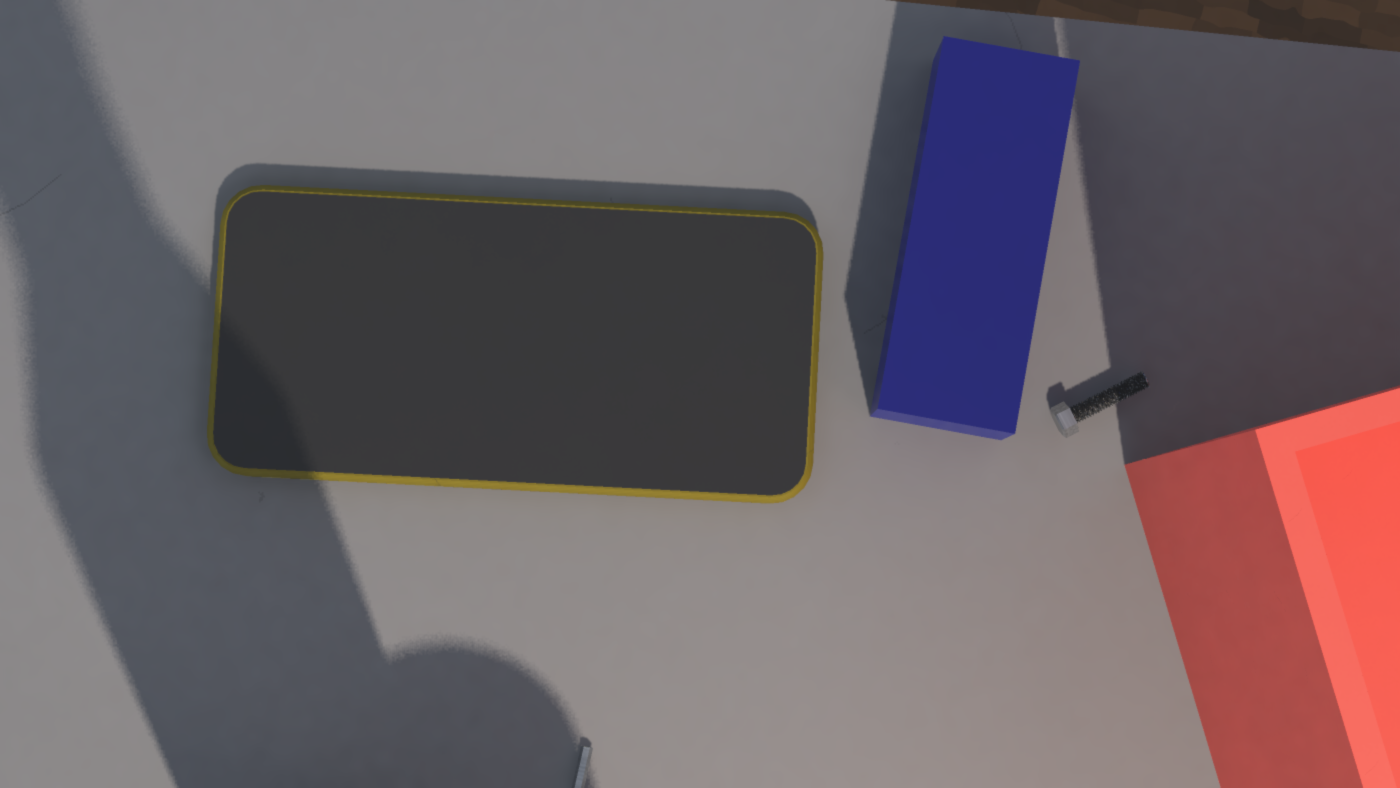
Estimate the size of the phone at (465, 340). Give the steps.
Physical size ≈ 16.0 cm
Opposite edges: (214, 328), (817, 359)
Size in pixels = √((817 − 214)² + (359 − 328)²) = 604 px
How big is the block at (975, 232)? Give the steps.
Physical size ≈ 10.0 cm
Opposite edges: (941, 429), (1009, 48)
Size in pixels = √((1009 − 941)² + (429 − 48)²) = 387 px
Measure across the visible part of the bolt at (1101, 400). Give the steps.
Physical size ≈ 2.7 cm
Opposite edges: (1056, 424), (1146, 378)
Size in pixels = √((1146 − 1056)² + (424 − 378)²) = 101 px
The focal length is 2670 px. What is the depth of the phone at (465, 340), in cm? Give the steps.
Depth = focal length × physical size ÷ size in pixels = 2670 × 16.0 ÷ 604 = 70.7 cm
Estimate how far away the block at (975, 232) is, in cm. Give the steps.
Depth = focal length × physical size ÷ size in pixels = 2670 × 10.0 ÷ 387 = 69.0 cm
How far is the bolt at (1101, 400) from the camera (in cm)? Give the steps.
Depth = focal length × physical size ÷ size in pixels = 2670 × 2.7 ÷ 101 = 71.4 cm
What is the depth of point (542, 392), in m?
0.71
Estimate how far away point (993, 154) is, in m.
0.69
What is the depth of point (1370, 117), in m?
0.72
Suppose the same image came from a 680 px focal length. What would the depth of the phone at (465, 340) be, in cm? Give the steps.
Depth = focal length × physical size ÷ size in pixels = 680 × 16.0 ÷ 604 = 18.0 cm
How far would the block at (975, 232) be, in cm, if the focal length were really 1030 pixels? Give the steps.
Depth = focal length × physical size ÷ size in pixels = 1030 × 10.0 ÷ 387 = 26.6 cm
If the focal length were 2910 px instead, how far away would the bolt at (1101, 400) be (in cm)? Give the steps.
Depth = focal length × physical size ÷ size in pixels = 2910 × 2.7 ÷ 101 = 77.8 cm
